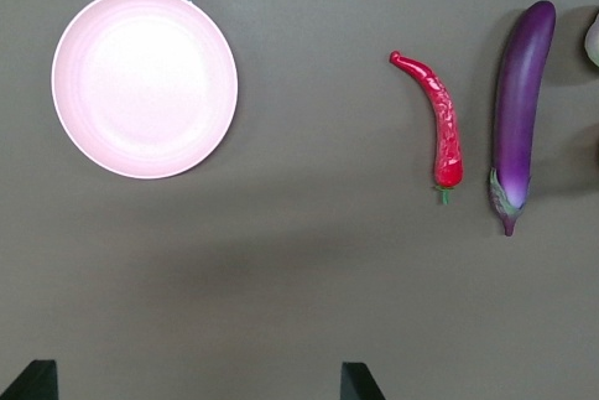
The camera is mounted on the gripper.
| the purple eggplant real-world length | 0.23 m |
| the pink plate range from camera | 0.52 m |
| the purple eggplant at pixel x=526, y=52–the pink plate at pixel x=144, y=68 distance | 0.40 m |
